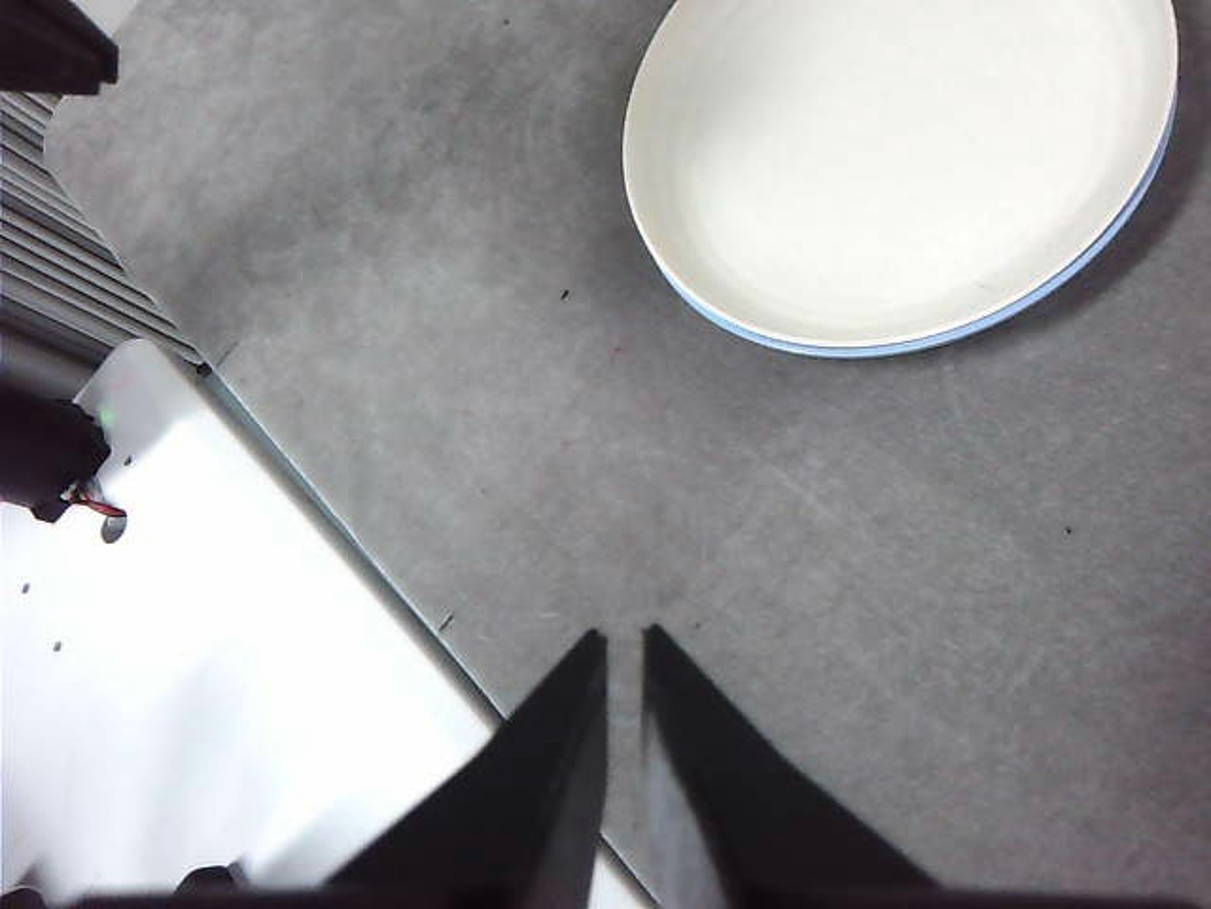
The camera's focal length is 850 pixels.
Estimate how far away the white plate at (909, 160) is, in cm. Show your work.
True span ≈ 19.2 cm
Edges: (625, 179), (1151, 179)
Span in pixels = 1151 - 625 = 526 px
Depth = focal length · true span / span in pixels = 850 · 19.2 / 526 = 31.0 cm
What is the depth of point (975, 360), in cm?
31.1
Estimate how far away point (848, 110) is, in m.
0.36
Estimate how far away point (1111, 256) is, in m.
0.30
